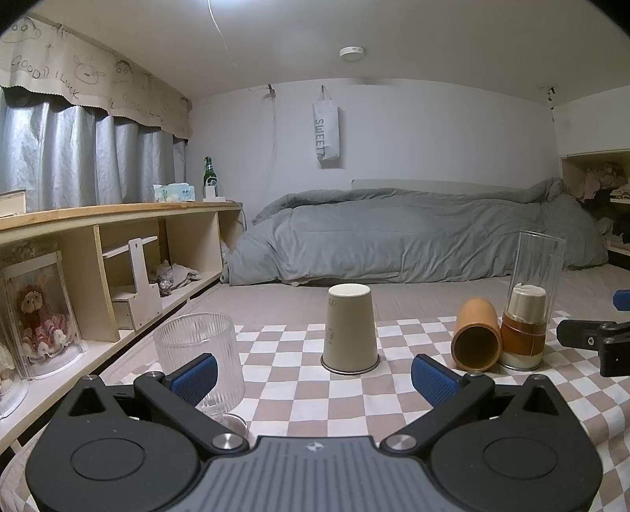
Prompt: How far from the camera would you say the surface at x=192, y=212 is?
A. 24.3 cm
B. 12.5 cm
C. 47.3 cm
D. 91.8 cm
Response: D.

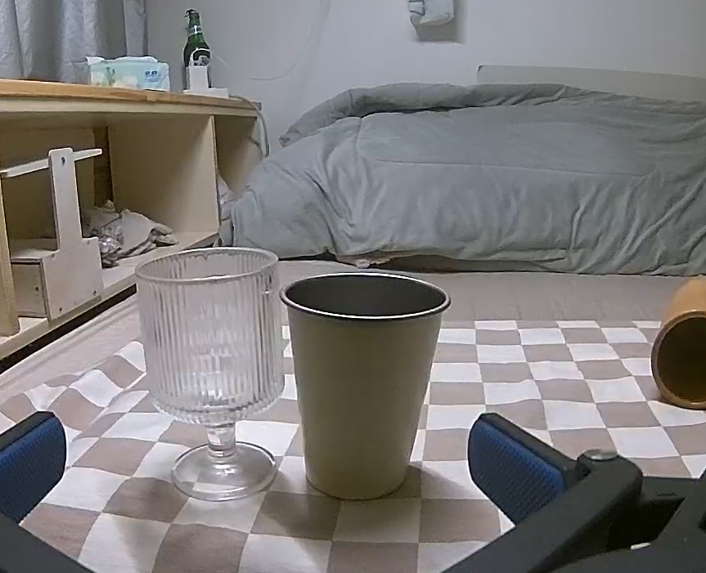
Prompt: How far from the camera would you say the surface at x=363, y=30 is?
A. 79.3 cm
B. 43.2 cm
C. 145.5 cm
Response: C.

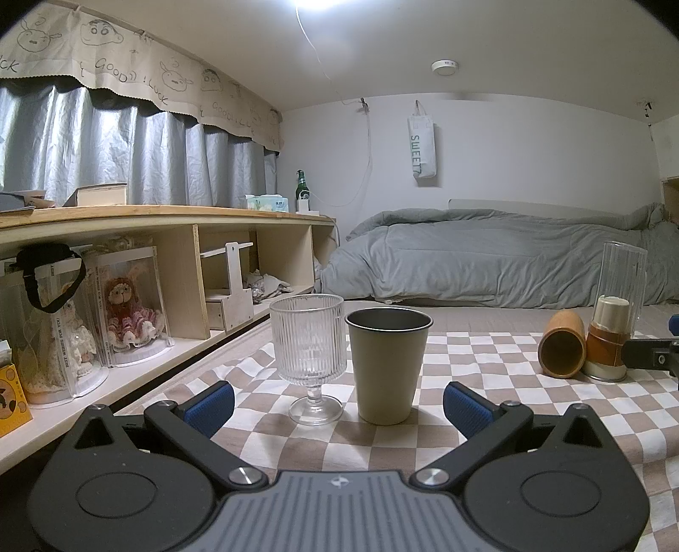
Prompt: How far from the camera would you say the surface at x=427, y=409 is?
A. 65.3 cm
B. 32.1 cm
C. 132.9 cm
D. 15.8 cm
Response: B.

